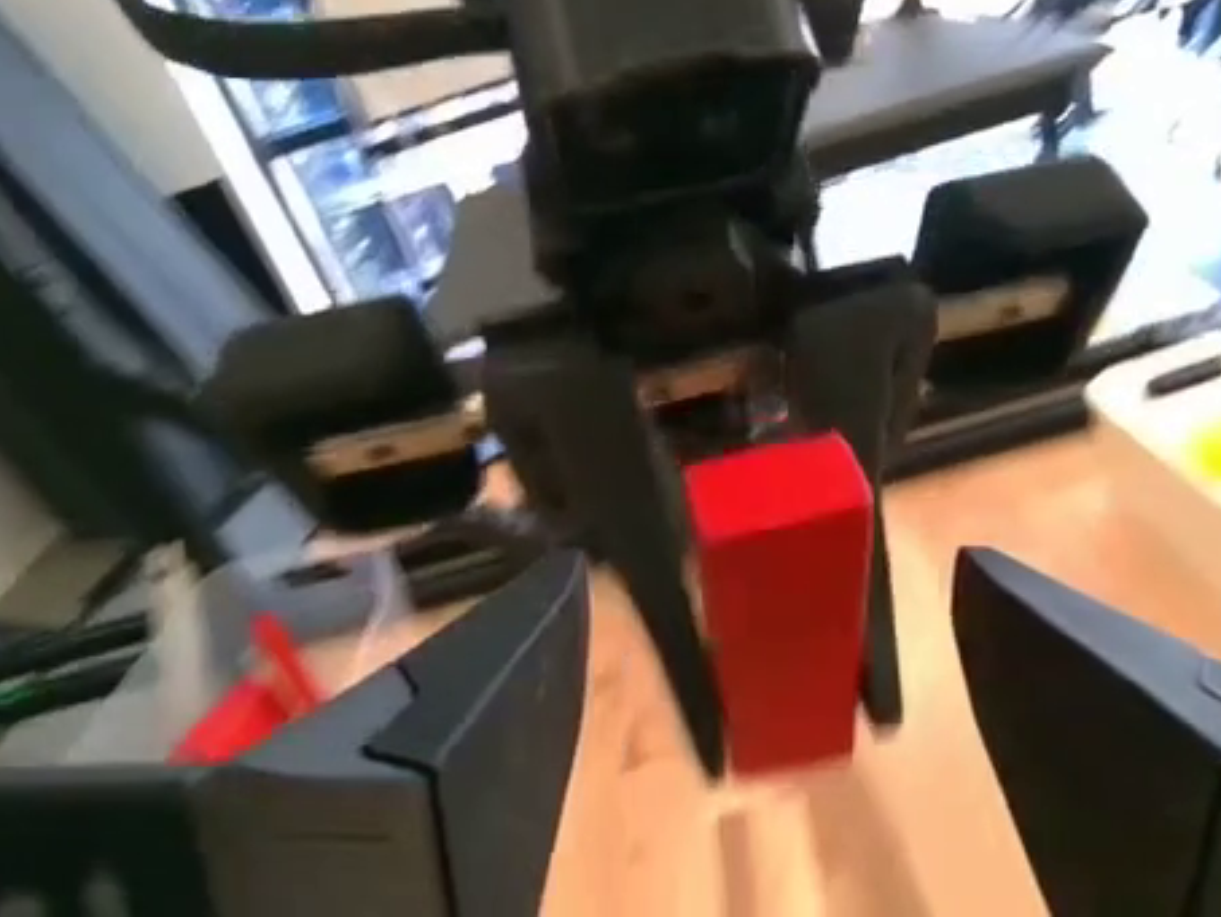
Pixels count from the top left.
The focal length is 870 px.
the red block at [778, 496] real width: 24 millimetres
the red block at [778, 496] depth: 120 millimetres
